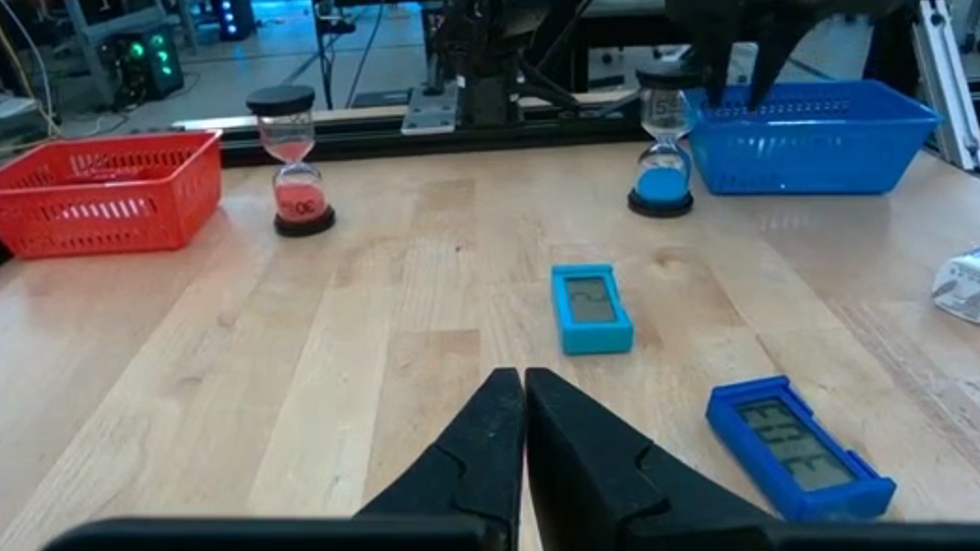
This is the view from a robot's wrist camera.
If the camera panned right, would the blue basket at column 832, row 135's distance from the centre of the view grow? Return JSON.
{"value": "no"}
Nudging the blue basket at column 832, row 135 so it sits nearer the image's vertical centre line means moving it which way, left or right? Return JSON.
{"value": "left"}
